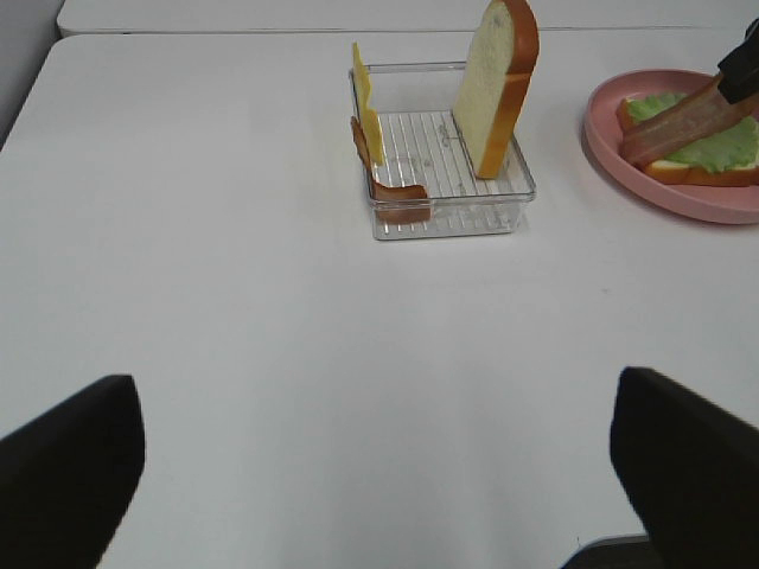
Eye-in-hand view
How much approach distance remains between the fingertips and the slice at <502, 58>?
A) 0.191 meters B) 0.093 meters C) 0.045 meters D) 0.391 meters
D
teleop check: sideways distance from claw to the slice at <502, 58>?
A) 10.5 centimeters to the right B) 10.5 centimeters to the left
A
